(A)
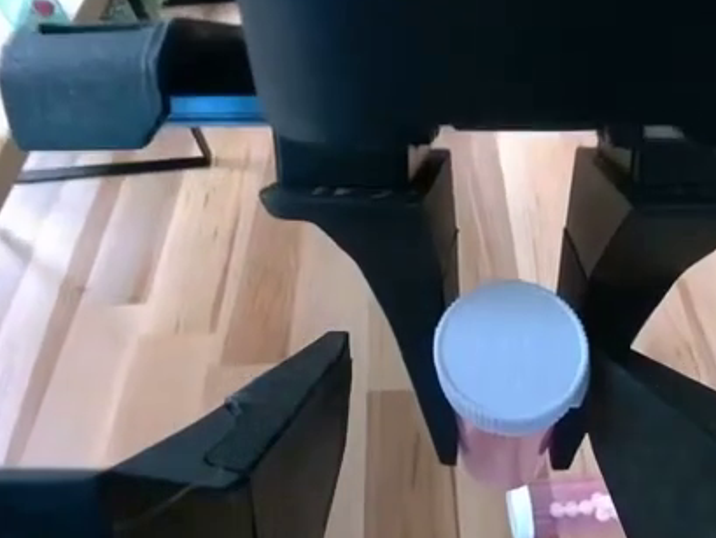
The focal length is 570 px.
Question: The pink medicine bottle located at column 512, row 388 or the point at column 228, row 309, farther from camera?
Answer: The point at column 228, row 309

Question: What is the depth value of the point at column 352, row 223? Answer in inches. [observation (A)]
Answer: 3.8 in

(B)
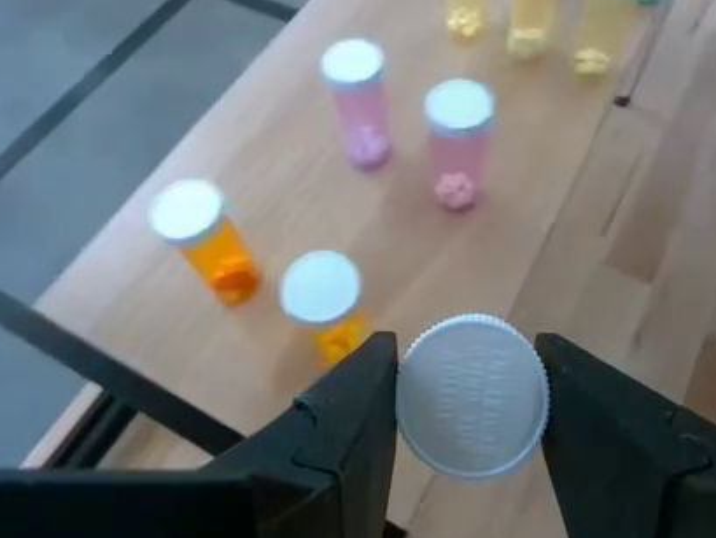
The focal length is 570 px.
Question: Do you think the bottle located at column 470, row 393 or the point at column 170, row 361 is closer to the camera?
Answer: The bottle located at column 470, row 393

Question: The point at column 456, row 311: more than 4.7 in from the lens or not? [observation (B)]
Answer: Yes

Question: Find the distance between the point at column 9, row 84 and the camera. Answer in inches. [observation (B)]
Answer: 72.7 in

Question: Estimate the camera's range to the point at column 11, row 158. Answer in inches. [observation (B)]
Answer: 67.1 in

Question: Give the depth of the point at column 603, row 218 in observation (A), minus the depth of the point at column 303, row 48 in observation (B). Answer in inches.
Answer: -9.4 in

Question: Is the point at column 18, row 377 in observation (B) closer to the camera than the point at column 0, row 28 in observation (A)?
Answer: No

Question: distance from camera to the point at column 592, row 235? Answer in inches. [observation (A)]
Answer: 4.1 in

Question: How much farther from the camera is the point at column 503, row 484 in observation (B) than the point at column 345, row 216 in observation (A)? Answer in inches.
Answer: 9.9 in

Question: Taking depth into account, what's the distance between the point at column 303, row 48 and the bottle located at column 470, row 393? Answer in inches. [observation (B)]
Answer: 11.5 in

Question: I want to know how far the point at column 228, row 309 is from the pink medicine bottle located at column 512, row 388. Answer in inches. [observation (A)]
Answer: 10.8 in

